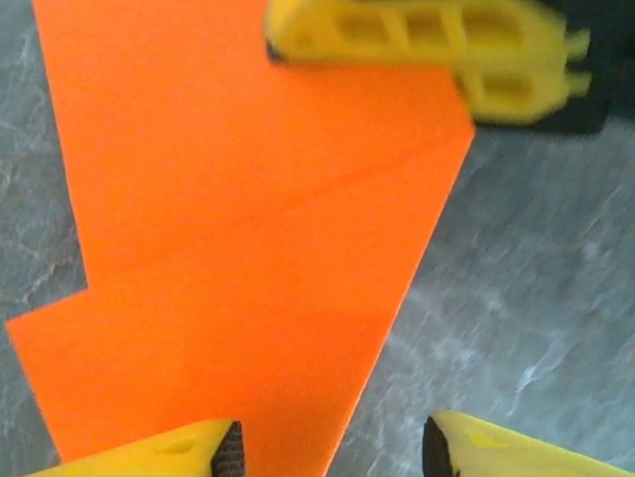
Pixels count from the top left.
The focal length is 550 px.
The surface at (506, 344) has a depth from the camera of 149 mm.
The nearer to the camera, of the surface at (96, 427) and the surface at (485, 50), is the surface at (485, 50).
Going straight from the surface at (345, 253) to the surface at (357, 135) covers 24 mm.
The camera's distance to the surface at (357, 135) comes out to 112 mm.
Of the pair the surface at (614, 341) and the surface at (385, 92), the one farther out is the surface at (614, 341).
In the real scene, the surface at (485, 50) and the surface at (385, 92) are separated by 23 mm, point to point.
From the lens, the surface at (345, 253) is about 112 mm away.
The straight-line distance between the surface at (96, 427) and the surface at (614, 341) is 138 mm.
